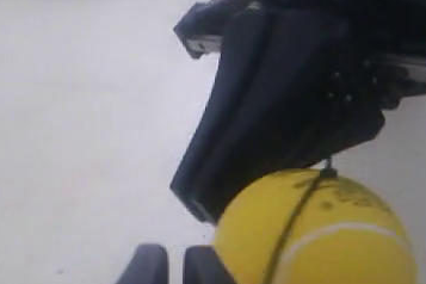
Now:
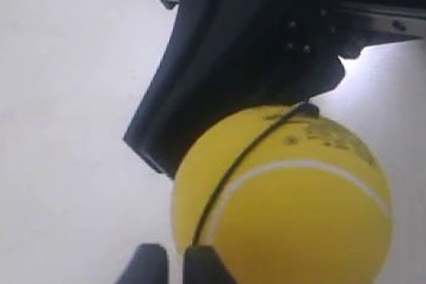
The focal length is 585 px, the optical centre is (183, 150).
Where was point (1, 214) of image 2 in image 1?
[78, 268]
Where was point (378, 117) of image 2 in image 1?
out of view
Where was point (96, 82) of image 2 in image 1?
[155, 136]
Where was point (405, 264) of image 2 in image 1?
out of view
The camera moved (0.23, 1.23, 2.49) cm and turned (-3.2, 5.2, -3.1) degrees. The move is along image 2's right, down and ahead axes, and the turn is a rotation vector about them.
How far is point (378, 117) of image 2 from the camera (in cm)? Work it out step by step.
Match in image 1: out of view, so can't triangulate
Depth by eye ≈ 49.3 cm
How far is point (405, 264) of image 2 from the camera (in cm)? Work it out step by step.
Match in image 1: out of view, so can't triangulate
Depth by eye ≈ 34.9 cm
